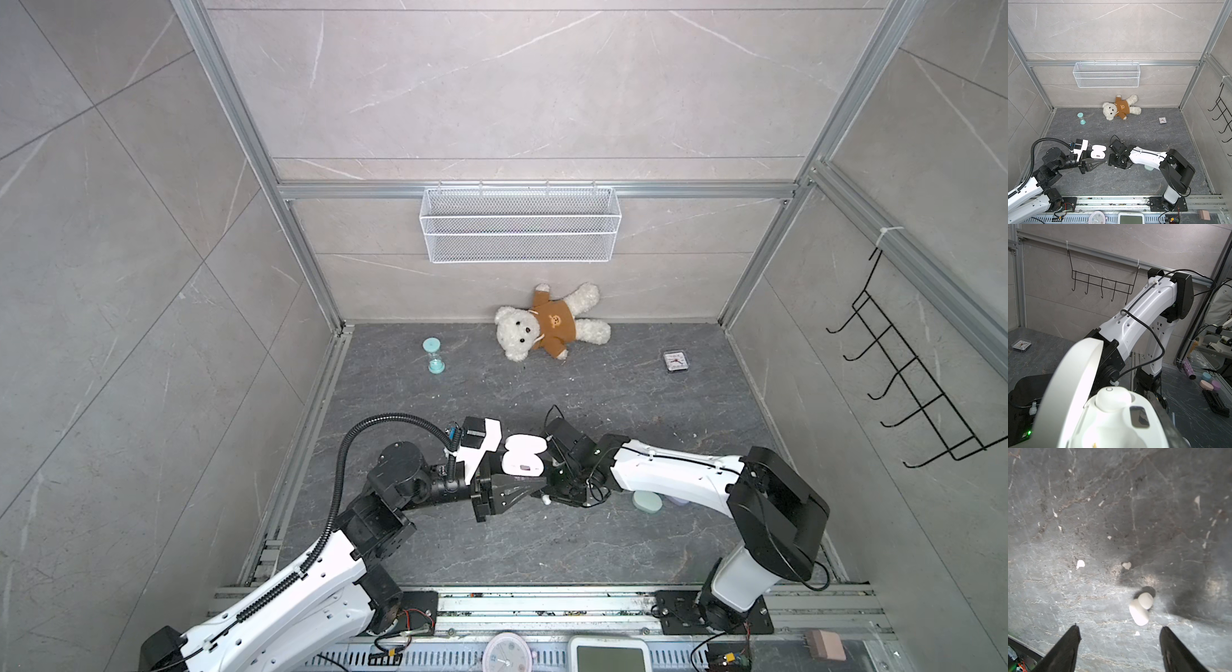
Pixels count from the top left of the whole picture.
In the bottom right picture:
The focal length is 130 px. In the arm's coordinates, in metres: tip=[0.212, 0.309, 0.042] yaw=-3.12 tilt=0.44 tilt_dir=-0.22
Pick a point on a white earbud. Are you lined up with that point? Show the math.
White earbud: pixel (1140, 609)
Going straight down, the gripper lands at: (1130, 609)
Offset right in the picture ≈ 0.010 m
Offset up in the picture ≈ 0.004 m
Picture right, in the arm's axes = (cos(yaw), sin(yaw)) = (cos(-3.12), sin(-3.12)) = (-1.000, -0.022)
Picture up, in the arm's axes = (-sin(yaw), cos(yaw)) = (0.022, -1.000)
Move = offset right · picture right + offset up · picture up = 0.010 · (-1.000, -0.022) + 0.004 · (0.022, -1.000) = (-0.010, -0.004) m
Goal = tip + move = (0.212, 0.309) + (-0.010, -0.004) = (0.202, 0.305) m
Length of the move = √((-0.010)² + (-0.004)²) = 0.011 m
Lined up (within 0.02 m)? 0.011 < 0.02, so yes
